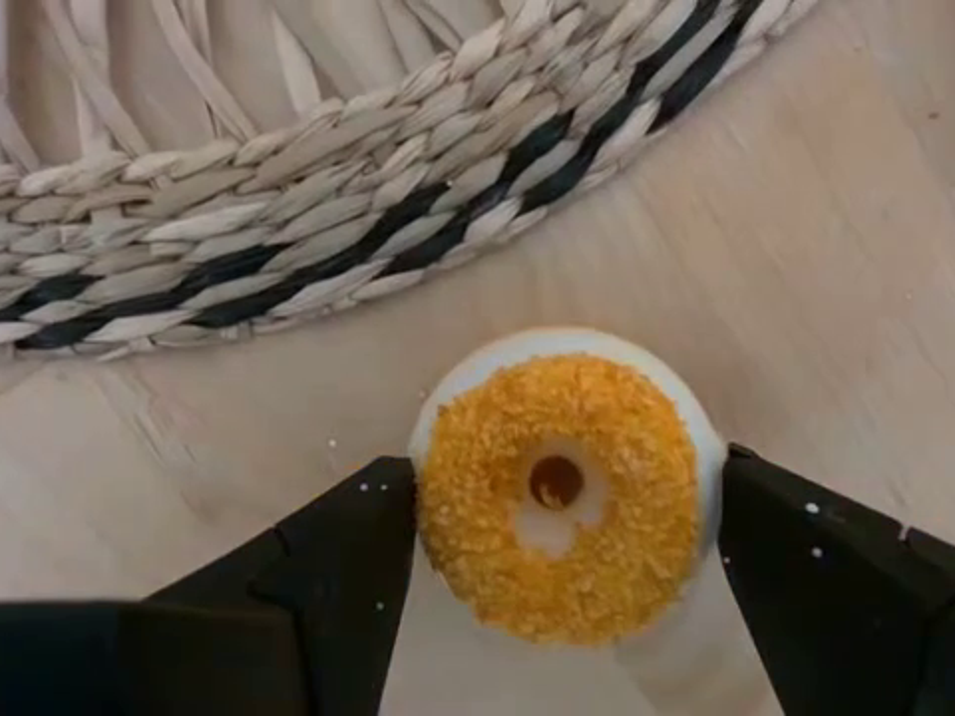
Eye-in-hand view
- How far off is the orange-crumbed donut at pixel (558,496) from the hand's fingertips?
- about 1.2 centimetres
